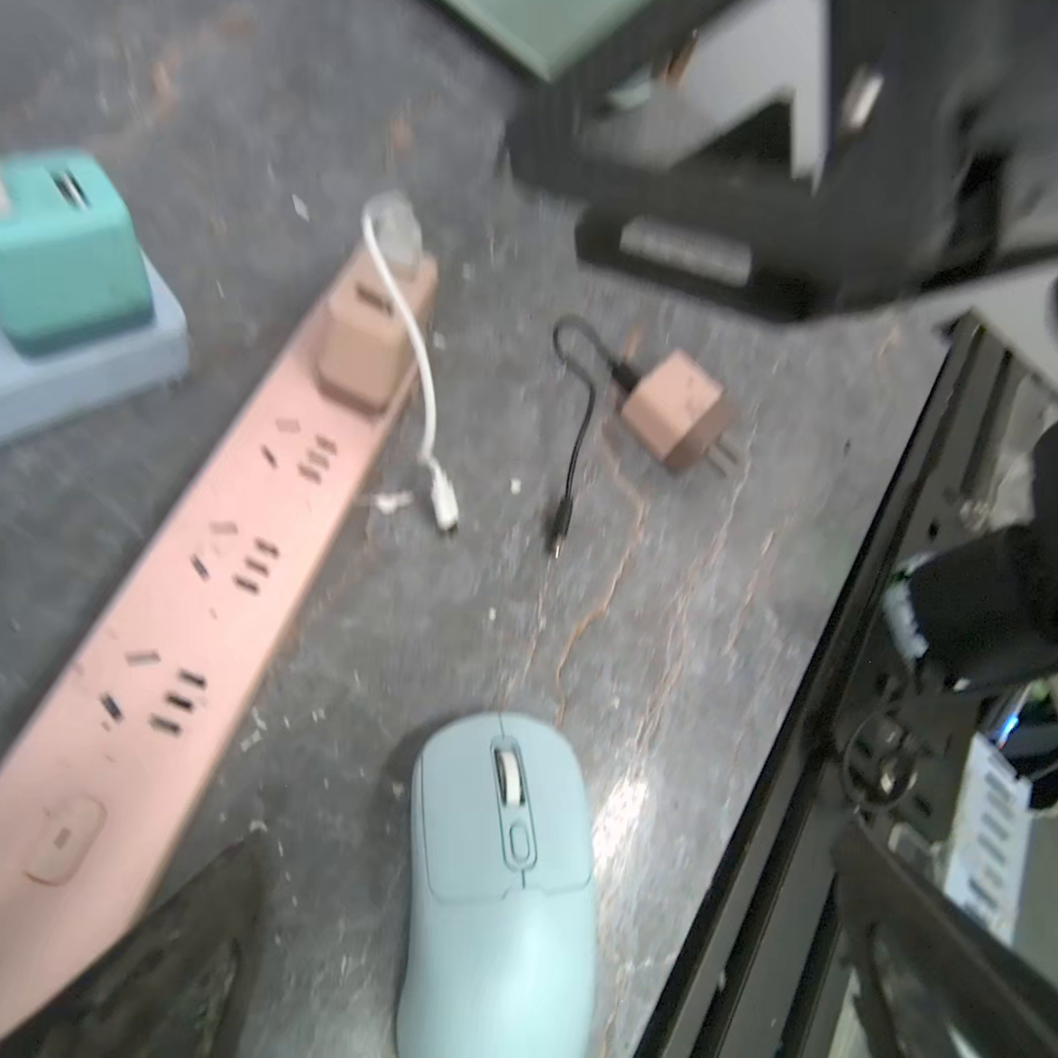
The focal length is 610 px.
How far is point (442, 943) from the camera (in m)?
0.166
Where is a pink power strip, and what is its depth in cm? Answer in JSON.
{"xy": [46, 871], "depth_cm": 14.6}
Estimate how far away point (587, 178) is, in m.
0.119
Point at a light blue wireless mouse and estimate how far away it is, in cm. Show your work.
Position in the image: (497, 996)
Edge pixels: (412, 883), (594, 894)
Span in the image = sqrt((594 - 412)^2 + (894 - 883)^2) = 182 px
Real span: about 5.4 cm
Depth = focal length * real span / span in the image = 610 * 5.4 / 182 = 18.1 cm
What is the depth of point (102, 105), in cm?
27.5
